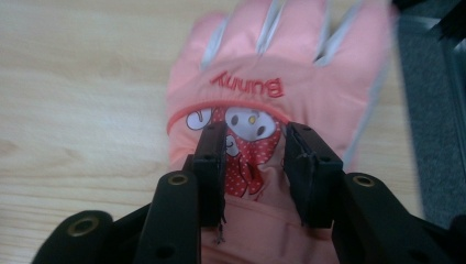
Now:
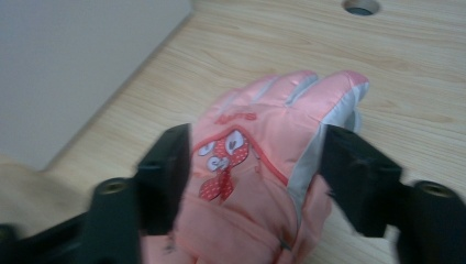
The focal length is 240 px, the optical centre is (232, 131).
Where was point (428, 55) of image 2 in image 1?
[159, 40]
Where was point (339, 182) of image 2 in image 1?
on the gripper
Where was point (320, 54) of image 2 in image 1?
out of view
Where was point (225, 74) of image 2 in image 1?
out of view
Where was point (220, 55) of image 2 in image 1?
out of view
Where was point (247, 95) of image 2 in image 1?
moved
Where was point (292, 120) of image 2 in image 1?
moved
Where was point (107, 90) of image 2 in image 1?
out of view
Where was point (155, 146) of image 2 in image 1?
on the gripper
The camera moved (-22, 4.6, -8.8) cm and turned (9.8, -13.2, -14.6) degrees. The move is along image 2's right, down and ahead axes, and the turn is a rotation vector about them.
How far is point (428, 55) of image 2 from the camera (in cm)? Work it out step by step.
Match in image 1: (159, 40)
Lens distortion: small
Without the rotation = (159, 40) rotated by (-9.8, 13.2, 14.6) degrees = (236, 79)
Disparity in x = 236 − 428 = -192 px
Pixels from centre = 236 − 232 = 4 px
Depth = (focal length × move right − pixels from centre × move ahead) ÷ disparity = (240 × (-22) − 4 × (-8.8)) ÷ (-192) = (-5280 − (-35.2)) ÷ (-192) = -5244.8 ÷ (-192) = 27.3 cm
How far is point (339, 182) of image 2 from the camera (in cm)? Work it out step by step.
Match in image 1: it moves with the camera, so can't triangulate
Depth by eye ≈ 8.3 cm
